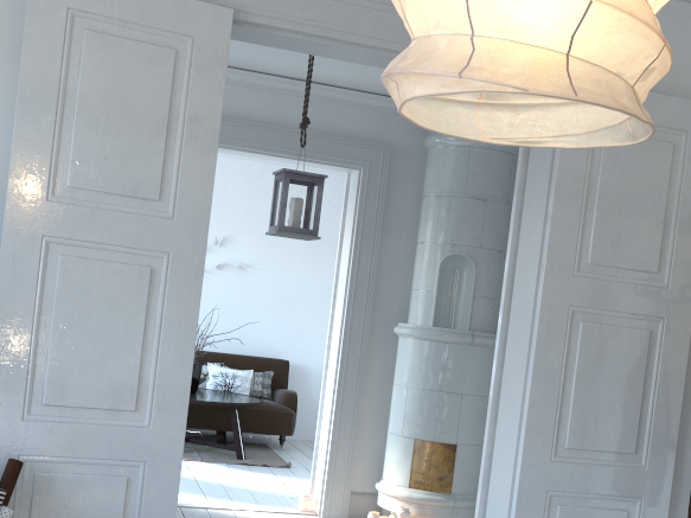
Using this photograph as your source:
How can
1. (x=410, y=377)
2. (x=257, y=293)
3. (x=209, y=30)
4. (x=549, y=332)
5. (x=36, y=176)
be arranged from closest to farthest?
(x=36, y=176) < (x=209, y=30) < (x=549, y=332) < (x=410, y=377) < (x=257, y=293)

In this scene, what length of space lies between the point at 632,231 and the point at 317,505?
3636 millimetres

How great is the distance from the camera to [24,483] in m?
3.44

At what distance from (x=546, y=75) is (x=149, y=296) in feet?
8.74

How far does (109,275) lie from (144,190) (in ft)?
1.01

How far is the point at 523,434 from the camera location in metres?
3.95

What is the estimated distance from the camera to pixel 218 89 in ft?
12.1

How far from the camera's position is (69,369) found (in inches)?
137

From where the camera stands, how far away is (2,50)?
11.8 feet

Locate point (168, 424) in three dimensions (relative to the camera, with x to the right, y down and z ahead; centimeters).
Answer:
(-61, 57, 362)

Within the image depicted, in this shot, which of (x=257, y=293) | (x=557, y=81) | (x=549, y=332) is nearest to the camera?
(x=557, y=81)

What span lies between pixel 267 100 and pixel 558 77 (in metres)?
5.89

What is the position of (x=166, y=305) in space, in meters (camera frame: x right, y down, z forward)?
(-0.61, 0.16, 3.62)

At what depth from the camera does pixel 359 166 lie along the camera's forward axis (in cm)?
699

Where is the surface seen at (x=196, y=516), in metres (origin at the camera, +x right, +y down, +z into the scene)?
(-0.93, 1.60, 6.47)

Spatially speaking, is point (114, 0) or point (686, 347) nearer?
point (114, 0)

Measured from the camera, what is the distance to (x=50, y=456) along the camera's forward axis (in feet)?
11.4

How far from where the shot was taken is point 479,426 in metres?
6.56

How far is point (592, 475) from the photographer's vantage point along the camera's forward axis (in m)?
4.00

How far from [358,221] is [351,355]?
885 mm

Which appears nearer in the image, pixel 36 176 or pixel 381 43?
pixel 36 176

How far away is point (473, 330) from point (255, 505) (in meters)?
1.90

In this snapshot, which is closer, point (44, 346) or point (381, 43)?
point (44, 346)
